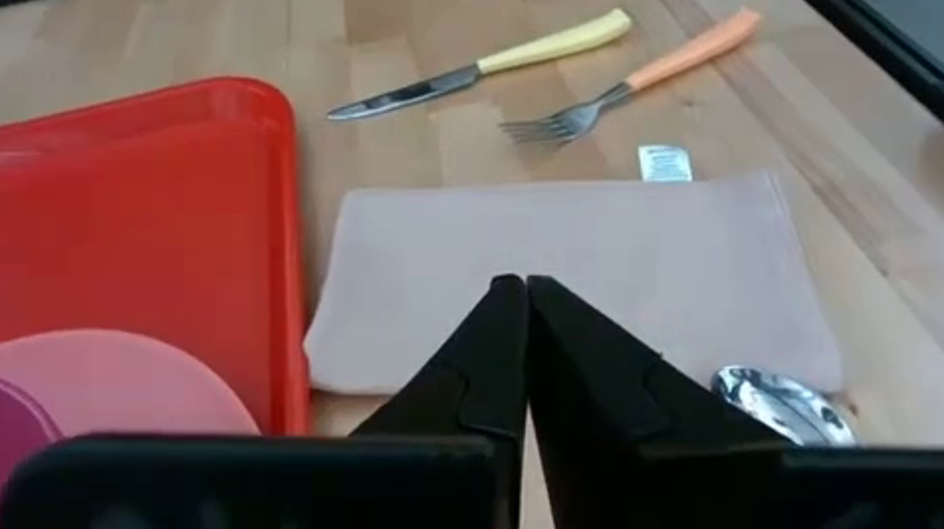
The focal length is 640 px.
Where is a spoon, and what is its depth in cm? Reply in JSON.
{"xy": [776, 399], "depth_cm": 25.1}
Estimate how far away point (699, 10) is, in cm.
46.2
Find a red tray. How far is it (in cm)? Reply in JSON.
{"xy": [102, 216], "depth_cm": 39.1}
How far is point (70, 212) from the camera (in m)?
0.398
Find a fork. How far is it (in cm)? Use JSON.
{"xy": [572, 121], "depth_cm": 39.6}
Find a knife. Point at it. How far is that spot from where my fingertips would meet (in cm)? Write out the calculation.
Where the fingertips would meet: pixel (503, 308), depth ~ 11.0 cm
Knife: pixel (603, 30), depth ~ 44.1 cm
Ahead = object depth - fingertip depth = 44.1 - 11.0 = 33.1 cm
Right of the fingertips ~ 10.0 cm
Down from the fingertips ~ -13.3 cm
Total distance = sqrt(ahead**2 + right**2 + down**2) = sqrt(33.1**2 + 10.0**2 + (-13.3)**2) = 37.0 cm
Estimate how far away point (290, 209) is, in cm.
34.8
